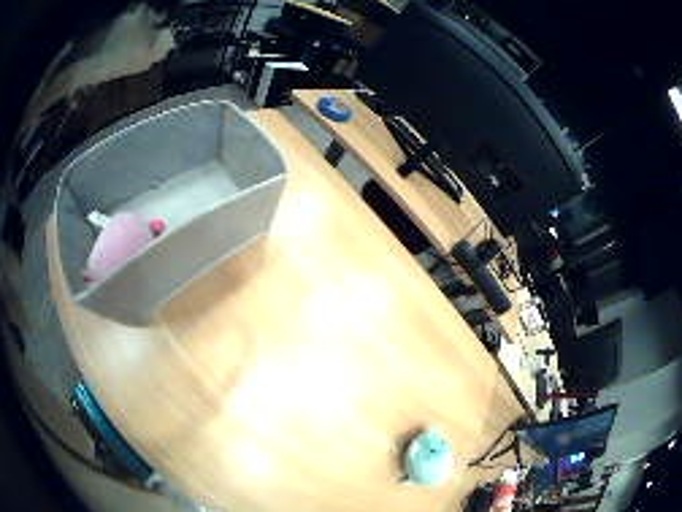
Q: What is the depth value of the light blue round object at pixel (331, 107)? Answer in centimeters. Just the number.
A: 55.8
